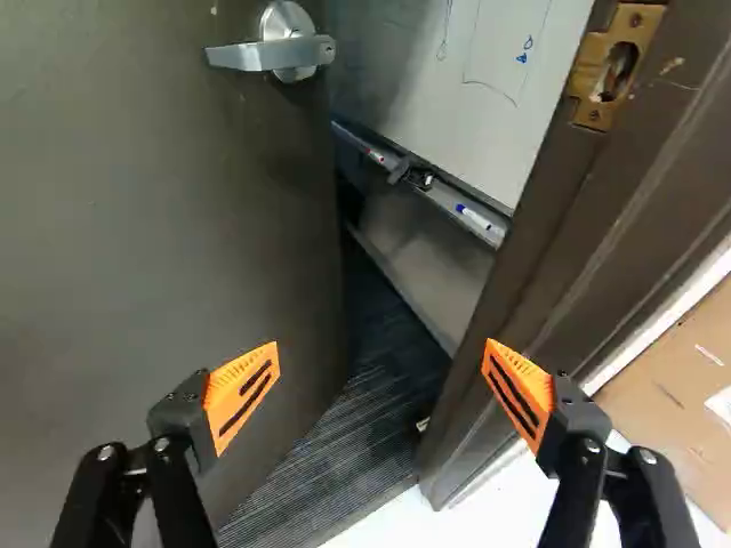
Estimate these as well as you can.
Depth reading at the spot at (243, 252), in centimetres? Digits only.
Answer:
42.6
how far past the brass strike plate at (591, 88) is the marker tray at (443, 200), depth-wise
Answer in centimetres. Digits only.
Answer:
57.3
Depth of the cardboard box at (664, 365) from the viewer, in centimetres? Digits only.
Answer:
74.2
